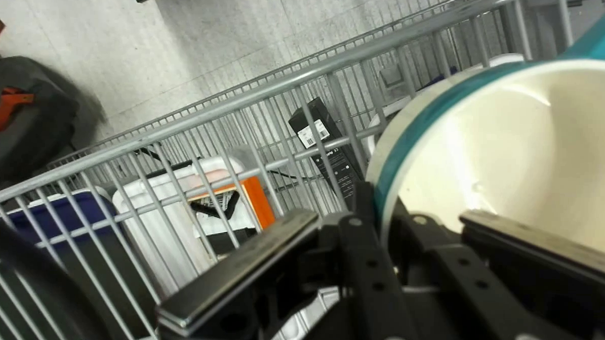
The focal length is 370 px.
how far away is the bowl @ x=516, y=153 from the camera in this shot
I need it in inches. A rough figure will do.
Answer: Its depth is about 8 in.
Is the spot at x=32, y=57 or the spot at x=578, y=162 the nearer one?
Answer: The spot at x=578, y=162 is the nearer one.
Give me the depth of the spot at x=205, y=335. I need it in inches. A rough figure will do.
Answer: 3 in.
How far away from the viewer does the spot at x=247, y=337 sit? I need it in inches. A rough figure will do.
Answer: It's roughly 3 in from the lens.
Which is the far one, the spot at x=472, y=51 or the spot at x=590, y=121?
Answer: The spot at x=472, y=51 is farther.
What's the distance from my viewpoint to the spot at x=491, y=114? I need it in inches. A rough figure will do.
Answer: Somewhere near 7 in.
